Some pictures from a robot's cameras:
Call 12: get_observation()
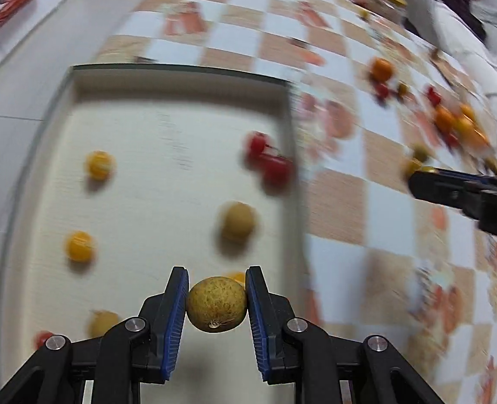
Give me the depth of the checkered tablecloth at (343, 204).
Around 0.228 meters.
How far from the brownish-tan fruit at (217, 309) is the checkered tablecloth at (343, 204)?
Around 0.166 meters.
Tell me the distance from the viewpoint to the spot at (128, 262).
Around 0.171 meters.
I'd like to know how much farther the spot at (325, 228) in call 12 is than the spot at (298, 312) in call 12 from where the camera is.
Around 0.055 meters.
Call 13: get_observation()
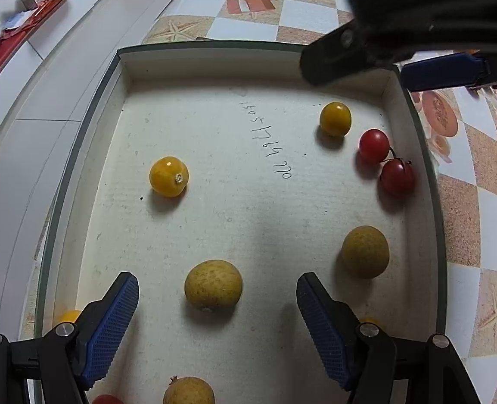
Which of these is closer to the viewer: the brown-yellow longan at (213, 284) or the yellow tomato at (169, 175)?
The brown-yellow longan.
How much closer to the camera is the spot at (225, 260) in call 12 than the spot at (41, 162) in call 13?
0.643 meters.
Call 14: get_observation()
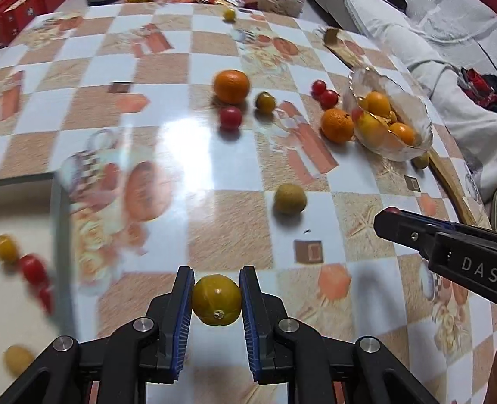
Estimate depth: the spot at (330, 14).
Around 1.697 meters.
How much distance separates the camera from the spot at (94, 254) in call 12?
Around 0.167 meters.
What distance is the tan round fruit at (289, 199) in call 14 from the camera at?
Around 0.200 meters.
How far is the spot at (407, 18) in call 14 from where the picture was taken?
Around 1.132 meters.
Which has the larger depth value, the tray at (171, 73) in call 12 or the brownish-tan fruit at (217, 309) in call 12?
The tray.
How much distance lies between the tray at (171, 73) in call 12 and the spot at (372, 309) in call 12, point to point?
Around 0.273 meters.
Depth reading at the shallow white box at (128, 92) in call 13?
Around 0.182 meters.
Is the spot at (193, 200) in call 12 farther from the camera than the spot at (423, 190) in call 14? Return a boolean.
False
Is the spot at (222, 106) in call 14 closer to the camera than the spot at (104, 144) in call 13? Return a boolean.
False
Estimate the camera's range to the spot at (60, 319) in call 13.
Around 0.112 meters.
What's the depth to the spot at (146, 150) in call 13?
Around 0.163 meters.
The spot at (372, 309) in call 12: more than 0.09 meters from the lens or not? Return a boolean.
True
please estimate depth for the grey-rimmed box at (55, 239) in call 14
Around 0.133 meters.
